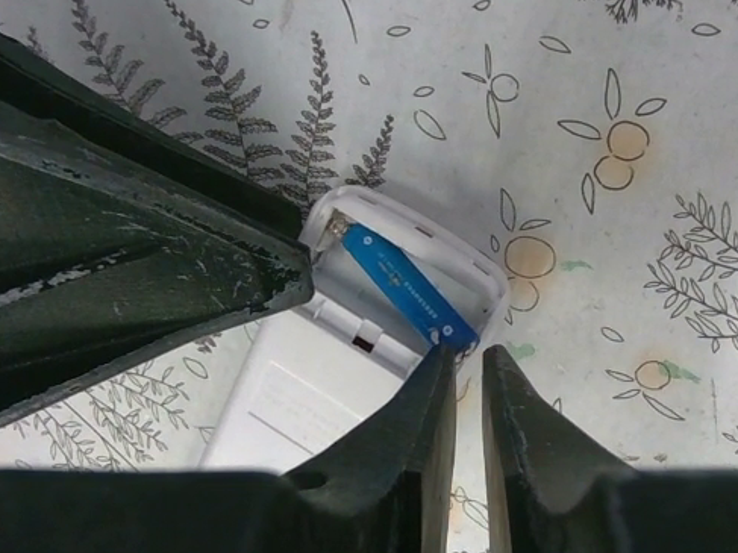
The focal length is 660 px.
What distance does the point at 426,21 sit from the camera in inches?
6.16

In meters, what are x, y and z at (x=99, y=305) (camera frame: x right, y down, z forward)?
(-0.056, 0.006, 0.147)

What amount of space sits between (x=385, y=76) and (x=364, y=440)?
102 mm

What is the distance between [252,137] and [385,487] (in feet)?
0.42

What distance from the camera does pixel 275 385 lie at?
18.0 cm

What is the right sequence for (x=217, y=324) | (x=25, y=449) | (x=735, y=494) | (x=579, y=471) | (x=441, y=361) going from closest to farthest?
1. (x=735, y=494)
2. (x=579, y=471)
3. (x=441, y=361)
4. (x=217, y=324)
5. (x=25, y=449)

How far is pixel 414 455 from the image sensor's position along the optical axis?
0.09 metres

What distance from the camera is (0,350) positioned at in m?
0.15

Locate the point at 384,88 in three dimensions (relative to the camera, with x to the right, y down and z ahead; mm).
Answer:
(4, -47, 165)

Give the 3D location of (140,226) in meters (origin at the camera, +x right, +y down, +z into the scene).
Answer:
(-0.046, -0.010, 0.142)

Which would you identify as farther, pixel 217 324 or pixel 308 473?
pixel 217 324

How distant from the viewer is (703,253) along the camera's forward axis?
144 mm

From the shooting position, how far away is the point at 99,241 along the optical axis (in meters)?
0.14

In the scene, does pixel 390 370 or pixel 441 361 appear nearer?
pixel 441 361

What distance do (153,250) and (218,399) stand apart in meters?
0.08

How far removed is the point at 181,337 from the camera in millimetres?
153

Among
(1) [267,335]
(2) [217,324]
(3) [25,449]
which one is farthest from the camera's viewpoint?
(3) [25,449]

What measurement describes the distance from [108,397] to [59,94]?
0.370 feet

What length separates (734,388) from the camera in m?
0.15

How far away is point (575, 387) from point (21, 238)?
0.13 metres

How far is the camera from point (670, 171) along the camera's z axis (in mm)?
143

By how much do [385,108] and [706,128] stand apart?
7.7 centimetres

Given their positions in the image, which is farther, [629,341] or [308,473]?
[629,341]
